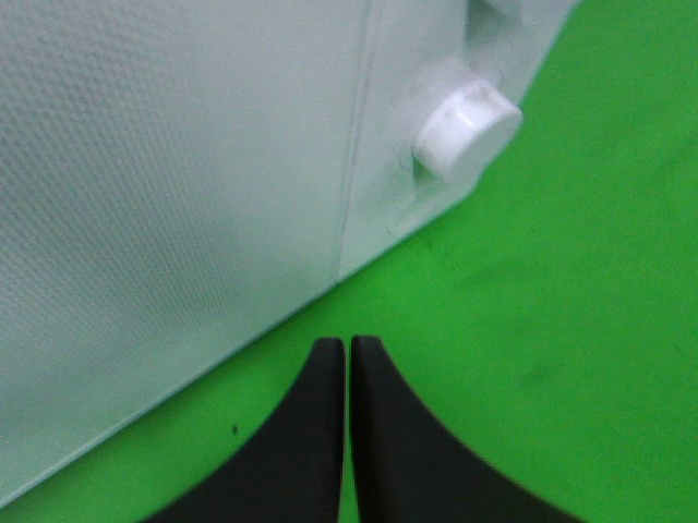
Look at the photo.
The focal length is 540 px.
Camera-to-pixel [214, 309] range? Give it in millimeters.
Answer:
Roughly 206 millimeters.
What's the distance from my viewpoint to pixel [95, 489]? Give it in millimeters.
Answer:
Depth: 241 millimeters.
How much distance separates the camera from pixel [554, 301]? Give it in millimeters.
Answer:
About 295 millimeters from the camera.
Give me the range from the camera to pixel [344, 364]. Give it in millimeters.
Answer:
It's 105 millimeters away.
